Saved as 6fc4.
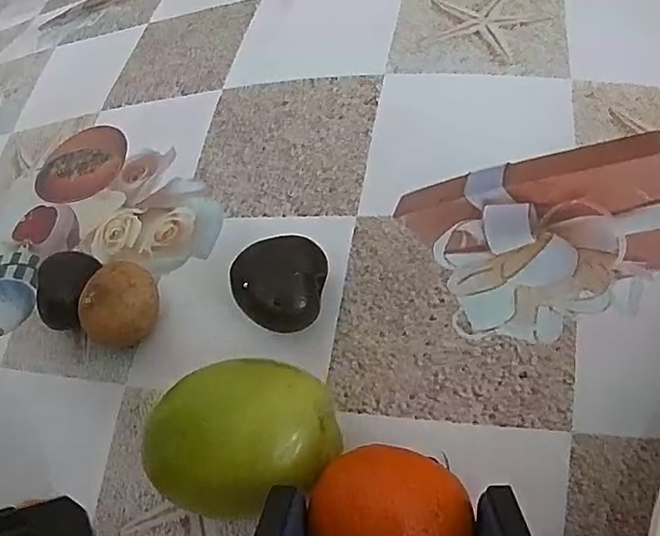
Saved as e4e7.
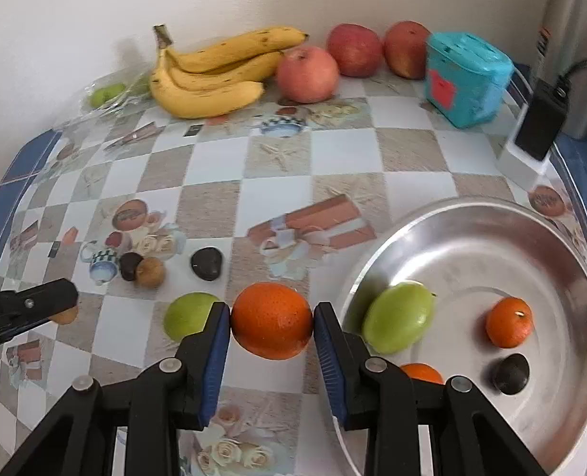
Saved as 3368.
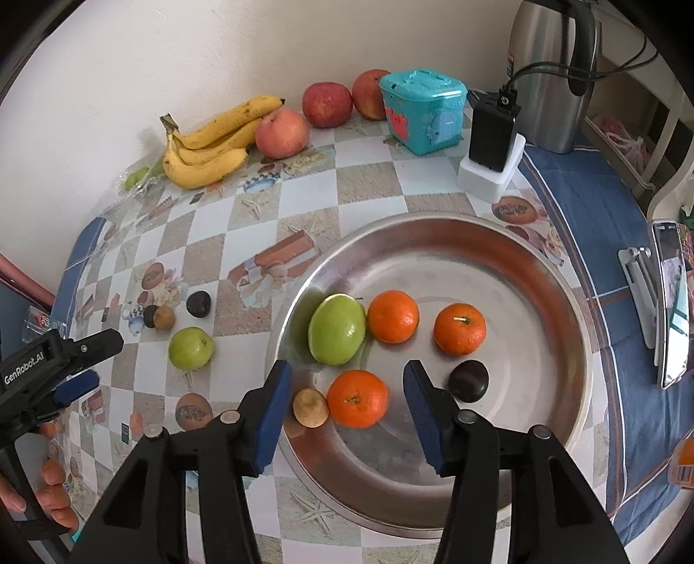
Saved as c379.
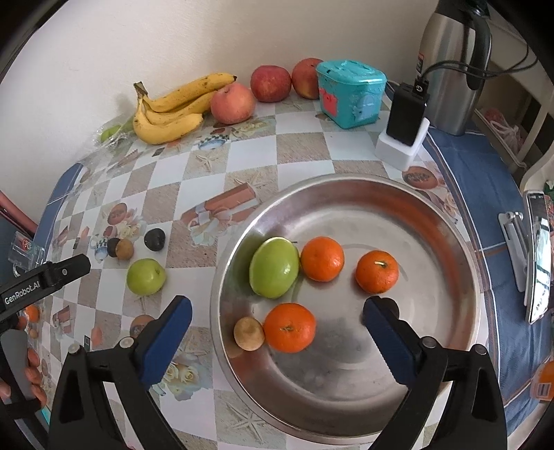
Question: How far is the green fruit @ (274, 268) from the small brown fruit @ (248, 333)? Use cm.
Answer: 5.3

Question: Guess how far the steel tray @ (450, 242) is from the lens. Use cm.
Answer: 14.9

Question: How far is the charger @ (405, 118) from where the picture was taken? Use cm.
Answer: 17.1

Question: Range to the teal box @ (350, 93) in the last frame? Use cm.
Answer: 20.8

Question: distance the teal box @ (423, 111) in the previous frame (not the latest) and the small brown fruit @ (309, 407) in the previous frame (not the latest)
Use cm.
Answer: 28.1

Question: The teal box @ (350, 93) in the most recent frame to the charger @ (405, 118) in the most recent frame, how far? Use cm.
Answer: 7.8

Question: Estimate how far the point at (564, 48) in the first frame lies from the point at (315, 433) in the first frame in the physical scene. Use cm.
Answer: 16.3

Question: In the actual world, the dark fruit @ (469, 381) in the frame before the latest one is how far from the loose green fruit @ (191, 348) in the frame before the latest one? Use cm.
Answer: 21.9

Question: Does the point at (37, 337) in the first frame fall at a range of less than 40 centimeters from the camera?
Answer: yes

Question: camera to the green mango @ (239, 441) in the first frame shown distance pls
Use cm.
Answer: 12.5

